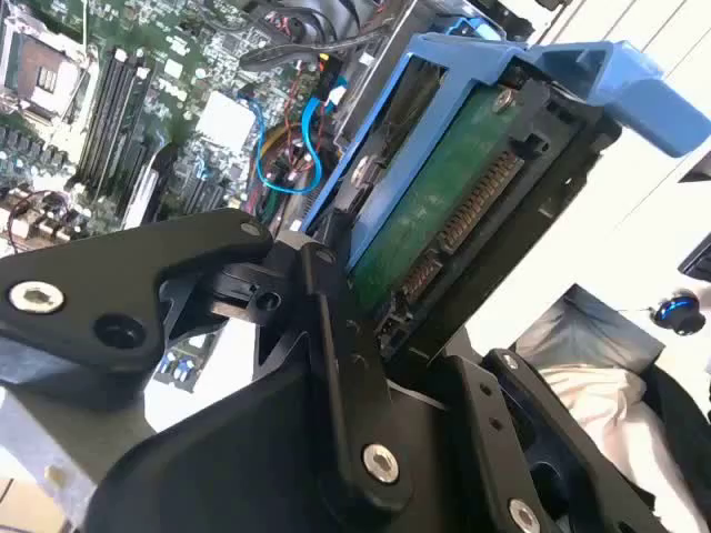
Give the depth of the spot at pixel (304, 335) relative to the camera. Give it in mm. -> Close to 91 mm.
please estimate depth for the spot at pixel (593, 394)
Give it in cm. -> About 90 cm.
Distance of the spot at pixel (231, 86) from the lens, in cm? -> 40 cm from the camera.
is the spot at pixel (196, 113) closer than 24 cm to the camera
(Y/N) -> N
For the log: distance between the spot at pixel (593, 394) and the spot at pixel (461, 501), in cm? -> Somewhere around 98 cm.
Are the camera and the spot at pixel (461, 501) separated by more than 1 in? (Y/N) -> Y
